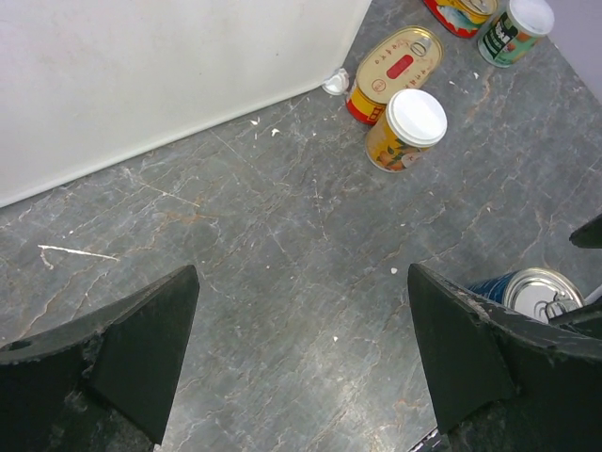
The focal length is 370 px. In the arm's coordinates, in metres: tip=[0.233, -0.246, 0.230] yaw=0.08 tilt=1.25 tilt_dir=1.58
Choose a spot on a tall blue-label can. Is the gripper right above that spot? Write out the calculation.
Tall blue-label can: at (542, 294)
Where the gripper would land: (252, 324)
Error right in the picture ≈ 0.229 m
Error up in the picture ≈ 0.017 m
Picture right, in the arm's axes = (cos(yaw), sin(yaw)) = (cos(0.08), sin(0.08)) = (0.997, 0.080)
Picture up, in the arm's axes = (-sin(yaw), cos(yaw)) = (-0.080, 0.997)
Move = error right × picture right + error up × picture up = 0.229 × (0.997, 0.080) + 0.017 × (-0.080, 0.997) = (0.227, 0.035) m
Goal = tip + move = (0.233, -0.246) + (0.227, 0.035) = (0.460, -0.211) m
Length of the move = √(0.227² + 0.035²) = 0.230 m
Lined up (within 0.02 m)? 0.230 ≥ 0.02, so no
